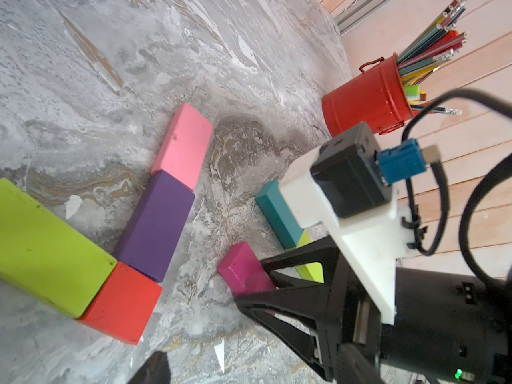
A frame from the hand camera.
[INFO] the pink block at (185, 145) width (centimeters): 3
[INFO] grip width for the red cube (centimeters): 3
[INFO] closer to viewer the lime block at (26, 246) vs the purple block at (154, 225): lime block
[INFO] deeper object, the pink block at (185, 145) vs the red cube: pink block
